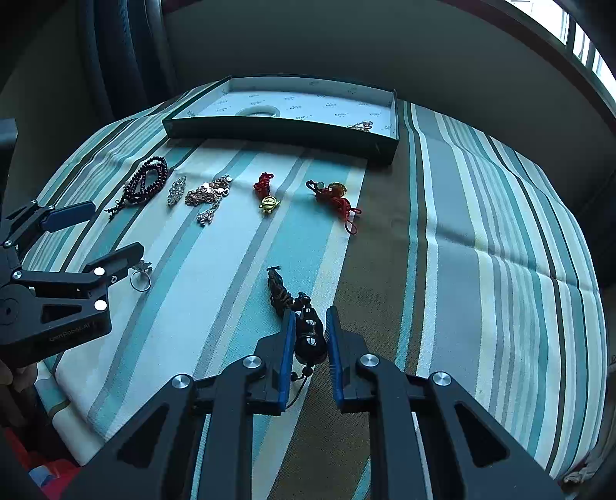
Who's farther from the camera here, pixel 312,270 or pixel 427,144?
pixel 427,144
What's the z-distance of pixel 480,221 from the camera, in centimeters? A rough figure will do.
20
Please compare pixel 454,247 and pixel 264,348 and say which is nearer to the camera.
pixel 264,348
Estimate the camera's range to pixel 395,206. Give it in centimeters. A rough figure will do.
20
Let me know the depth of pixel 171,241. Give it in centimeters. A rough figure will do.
18
